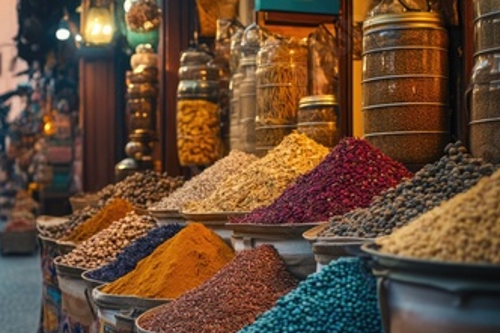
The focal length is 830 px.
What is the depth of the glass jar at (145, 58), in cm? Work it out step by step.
Edges: (129, 60), (157, 60)
Actual size ≈ 17.5 cm
Size in pixels = 157 − 129 = 28 px
Depth = focal length × actual size ÷ size in pixels = 830 × 17.5 ÷ 28 = 518.8 cm
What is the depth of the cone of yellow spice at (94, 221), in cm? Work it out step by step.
Edges: (64, 241), (129, 201)
Actual size ≈ 33.3 cm
Size in pixels = √((129 − 64)² + (241 − 201)²) = 76 px
Depth = focal length × actual size ÷ size in pixels = 830 × 33.3 ÷ 76 = 363.7 cm
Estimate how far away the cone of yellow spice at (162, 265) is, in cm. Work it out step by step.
Edges: (109, 294), (204, 225)
Actual size ≈ 33.2 cm
Size in pixels = √((204 − 109)² + (294 − 225)²) = 117 px
Depth = focal length × actual size ÷ size in pixels = 830 × 33.2 ÷ 117 = 235.5 cm
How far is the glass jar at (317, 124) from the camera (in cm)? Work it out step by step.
Edges: (327, 94), (327, 147)
Actual size ≈ 18.2 cm
Size in pixels = 147 − 94 = 53 px
Depth = focal length × actual size ÷ size in pixels = 830 × 18.2 ÷ 53 = 285.0 cm
